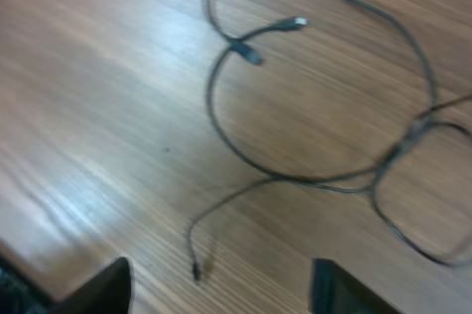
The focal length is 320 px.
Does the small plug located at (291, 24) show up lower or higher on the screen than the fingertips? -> higher
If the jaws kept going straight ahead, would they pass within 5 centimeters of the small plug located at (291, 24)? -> nope
